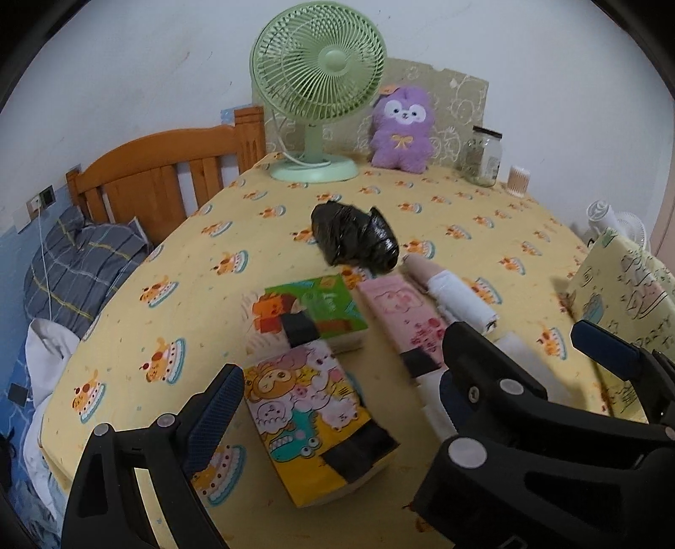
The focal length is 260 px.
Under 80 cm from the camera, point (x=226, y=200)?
Yes

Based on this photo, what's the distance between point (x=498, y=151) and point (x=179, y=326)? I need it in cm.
65.2 cm

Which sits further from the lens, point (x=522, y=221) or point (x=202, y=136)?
Point (x=202, y=136)

